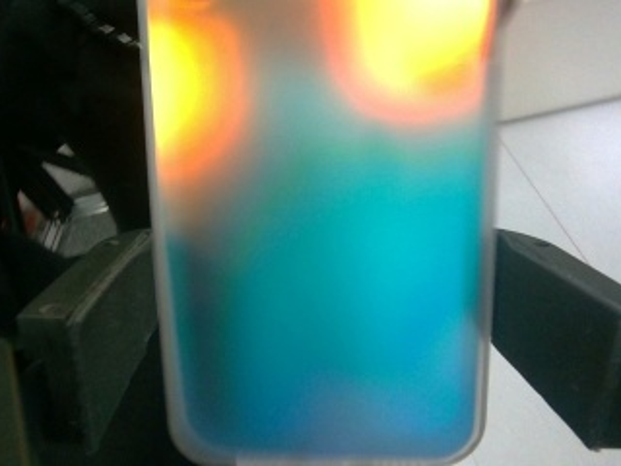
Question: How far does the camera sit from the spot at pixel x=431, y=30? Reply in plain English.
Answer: The camera is 0.074 m from the spot at pixel x=431, y=30.

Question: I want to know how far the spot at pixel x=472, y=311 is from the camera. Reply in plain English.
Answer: About 0.082 m.

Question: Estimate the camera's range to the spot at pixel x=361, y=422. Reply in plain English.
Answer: Its depth is about 0.082 m.

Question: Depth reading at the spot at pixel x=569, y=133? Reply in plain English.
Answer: About 0.304 m from the camera.

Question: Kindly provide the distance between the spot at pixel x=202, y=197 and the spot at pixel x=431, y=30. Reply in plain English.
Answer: Straight line: 0.049 m.

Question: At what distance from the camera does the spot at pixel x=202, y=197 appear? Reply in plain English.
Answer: Its depth is about 0.075 m.

